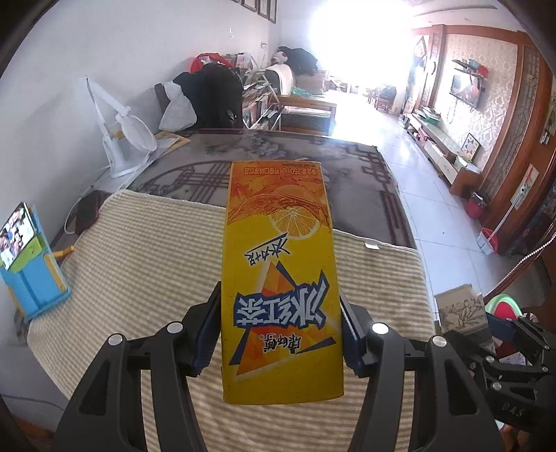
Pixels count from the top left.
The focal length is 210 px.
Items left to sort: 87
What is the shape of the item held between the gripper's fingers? A tall rectangular box
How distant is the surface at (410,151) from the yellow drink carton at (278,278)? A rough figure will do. About 3.23 m.
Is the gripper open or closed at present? The gripper is closed around an item.
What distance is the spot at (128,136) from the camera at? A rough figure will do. About 0.45 m from the camera.
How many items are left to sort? 87 items
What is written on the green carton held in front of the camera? The carton held in front of the camera is orange-yellow rather than green, and it bears large blue stylised lettering.
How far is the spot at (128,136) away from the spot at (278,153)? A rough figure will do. 0.45 m or so.
